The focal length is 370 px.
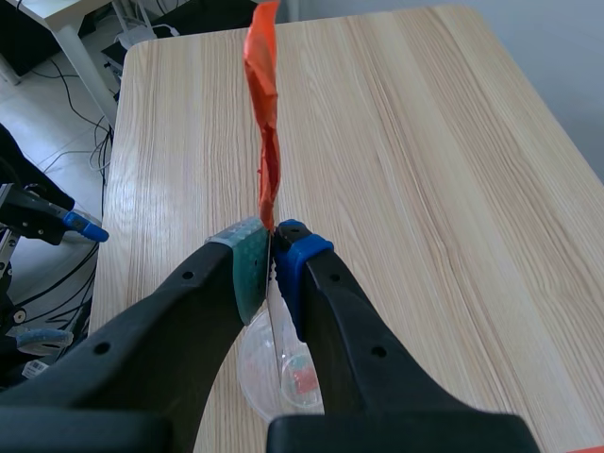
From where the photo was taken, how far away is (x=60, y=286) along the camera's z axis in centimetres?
109.7

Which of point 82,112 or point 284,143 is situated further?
point 82,112

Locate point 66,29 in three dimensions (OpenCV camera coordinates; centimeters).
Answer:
(-45.6, -36.8, 68.7)

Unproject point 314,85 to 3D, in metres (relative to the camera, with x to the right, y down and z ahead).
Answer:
(0.010, -0.209, 0.552)

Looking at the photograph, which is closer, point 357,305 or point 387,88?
point 357,305

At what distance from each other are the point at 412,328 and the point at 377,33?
19.27 inches

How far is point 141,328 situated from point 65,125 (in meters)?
1.772

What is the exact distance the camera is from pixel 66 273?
1147 mm

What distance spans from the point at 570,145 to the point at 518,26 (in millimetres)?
472

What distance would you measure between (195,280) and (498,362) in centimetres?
35.4

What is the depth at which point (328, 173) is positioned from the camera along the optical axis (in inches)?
18.43

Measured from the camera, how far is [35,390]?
5.5 centimetres

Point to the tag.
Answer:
[264, 124]

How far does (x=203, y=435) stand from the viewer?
324 mm

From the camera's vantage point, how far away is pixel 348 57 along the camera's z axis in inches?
23.00

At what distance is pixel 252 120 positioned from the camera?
51.7 cm

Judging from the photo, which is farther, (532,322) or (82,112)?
(82,112)

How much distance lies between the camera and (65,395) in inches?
2.11
